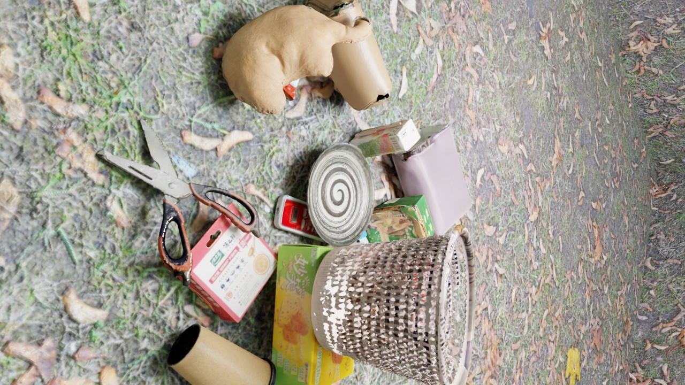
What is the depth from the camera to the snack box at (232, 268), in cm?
68.6
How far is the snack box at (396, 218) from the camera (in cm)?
95.0
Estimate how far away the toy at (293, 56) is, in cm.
71.0
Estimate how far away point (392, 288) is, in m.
0.79
